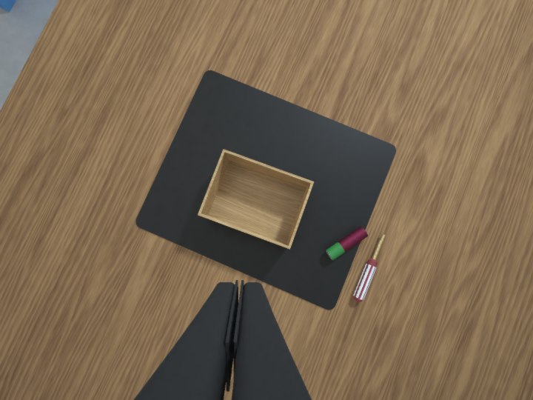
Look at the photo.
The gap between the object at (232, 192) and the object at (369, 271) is 118 millimetres.
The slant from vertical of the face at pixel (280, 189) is 90°.
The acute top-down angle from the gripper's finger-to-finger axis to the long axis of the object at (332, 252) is 35°.
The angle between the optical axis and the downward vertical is 6°.
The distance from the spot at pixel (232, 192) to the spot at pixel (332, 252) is 175 millimetres.
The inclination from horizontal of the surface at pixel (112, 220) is 0°.
